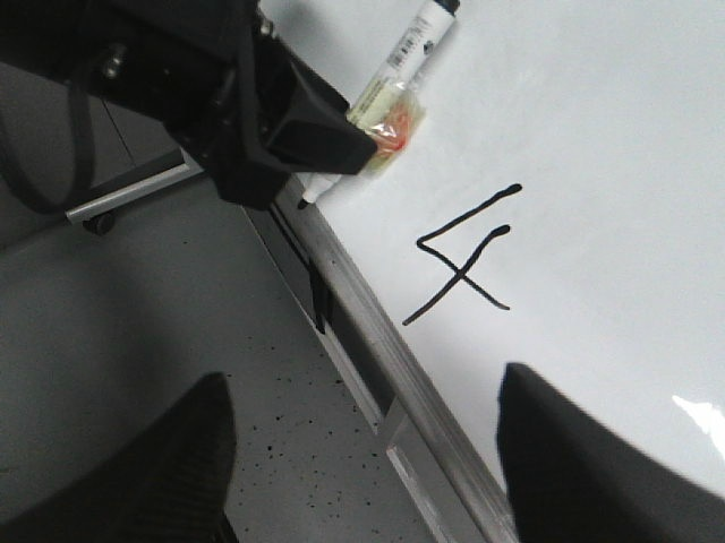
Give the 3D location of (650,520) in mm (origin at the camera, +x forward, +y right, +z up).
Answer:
(64, 32, -30)

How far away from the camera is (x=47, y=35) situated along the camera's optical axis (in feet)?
0.589

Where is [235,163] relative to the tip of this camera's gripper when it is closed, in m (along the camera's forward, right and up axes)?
(0.070, -0.045, 0.064)

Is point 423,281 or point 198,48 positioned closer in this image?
point 198,48

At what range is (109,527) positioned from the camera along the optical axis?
0.063m

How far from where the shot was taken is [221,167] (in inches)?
7.54

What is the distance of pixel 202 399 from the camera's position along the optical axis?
0.319 ft

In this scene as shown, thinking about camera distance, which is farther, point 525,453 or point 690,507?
point 525,453

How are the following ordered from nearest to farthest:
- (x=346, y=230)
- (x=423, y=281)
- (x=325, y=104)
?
(x=325, y=104) → (x=423, y=281) → (x=346, y=230)

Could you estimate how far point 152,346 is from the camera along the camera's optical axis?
3.967ft

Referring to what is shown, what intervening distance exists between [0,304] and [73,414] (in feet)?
1.073

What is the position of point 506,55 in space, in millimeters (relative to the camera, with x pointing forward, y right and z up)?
(257, 64, 94)

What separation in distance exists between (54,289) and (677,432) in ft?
4.407

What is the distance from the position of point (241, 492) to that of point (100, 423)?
33.3 cm

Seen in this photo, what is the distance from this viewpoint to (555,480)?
87mm

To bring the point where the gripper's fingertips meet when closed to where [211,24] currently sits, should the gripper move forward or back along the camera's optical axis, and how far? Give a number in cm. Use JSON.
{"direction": "forward", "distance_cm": 8.0}

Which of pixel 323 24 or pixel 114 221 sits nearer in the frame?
pixel 323 24

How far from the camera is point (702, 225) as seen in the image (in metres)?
0.214

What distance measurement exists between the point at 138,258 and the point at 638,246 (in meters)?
1.236

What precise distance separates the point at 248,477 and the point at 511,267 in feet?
3.186

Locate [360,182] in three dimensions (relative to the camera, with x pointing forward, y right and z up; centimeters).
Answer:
(30.1, -0.3, 4.2)

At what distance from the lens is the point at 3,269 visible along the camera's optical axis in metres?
1.296

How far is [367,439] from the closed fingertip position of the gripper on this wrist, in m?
1.005

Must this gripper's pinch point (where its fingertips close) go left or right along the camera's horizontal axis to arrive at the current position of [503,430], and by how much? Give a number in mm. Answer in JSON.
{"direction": "right", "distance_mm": 26}

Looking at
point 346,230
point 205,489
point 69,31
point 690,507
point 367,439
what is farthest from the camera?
point 367,439

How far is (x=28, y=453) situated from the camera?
111.5cm

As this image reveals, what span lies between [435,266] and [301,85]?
0.361 feet
